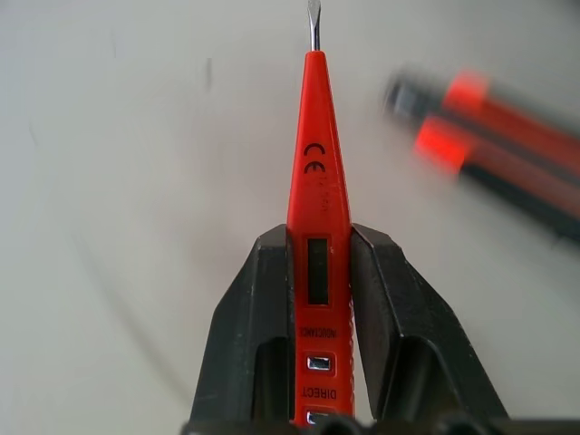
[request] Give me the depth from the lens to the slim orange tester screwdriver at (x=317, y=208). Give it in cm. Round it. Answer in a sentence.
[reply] The z-distance from the camera to the slim orange tester screwdriver at (x=317, y=208) is 9 cm.
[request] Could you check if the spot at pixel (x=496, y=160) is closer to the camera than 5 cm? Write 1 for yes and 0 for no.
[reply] 0
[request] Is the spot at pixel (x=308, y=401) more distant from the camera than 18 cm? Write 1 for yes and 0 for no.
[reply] 0
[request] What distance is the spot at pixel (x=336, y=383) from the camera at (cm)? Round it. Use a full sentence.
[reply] The camera's distance to the spot at pixel (x=336, y=383) comes out to 9 cm.
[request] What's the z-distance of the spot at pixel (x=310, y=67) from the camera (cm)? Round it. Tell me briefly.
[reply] The spot at pixel (x=310, y=67) sits 10 cm from the camera.
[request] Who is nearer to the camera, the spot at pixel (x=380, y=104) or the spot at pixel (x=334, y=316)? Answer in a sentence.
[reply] The nearer to the camera, of the spot at pixel (x=380, y=104) and the spot at pixel (x=334, y=316), is the spot at pixel (x=334, y=316).
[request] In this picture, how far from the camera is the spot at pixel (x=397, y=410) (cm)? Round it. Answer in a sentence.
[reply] From the look of it, the spot at pixel (x=397, y=410) is 7 cm from the camera.
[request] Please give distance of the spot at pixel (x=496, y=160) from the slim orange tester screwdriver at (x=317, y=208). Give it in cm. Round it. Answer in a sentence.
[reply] The real-world distance between the spot at pixel (x=496, y=160) and the slim orange tester screwdriver at (x=317, y=208) is approximately 7 cm.
